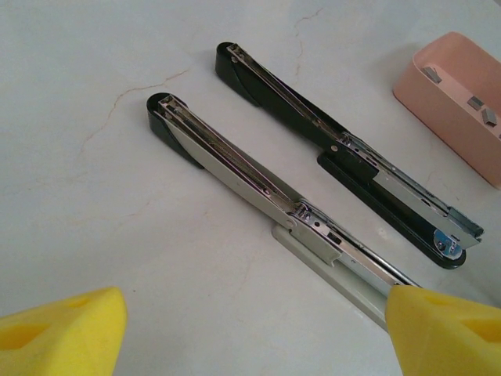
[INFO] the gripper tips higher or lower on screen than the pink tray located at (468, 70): lower
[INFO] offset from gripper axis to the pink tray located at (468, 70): right 27.2 centimeters, then up 3.8 centimeters
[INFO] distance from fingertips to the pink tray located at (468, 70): 44.0 centimeters
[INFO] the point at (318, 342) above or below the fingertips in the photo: below
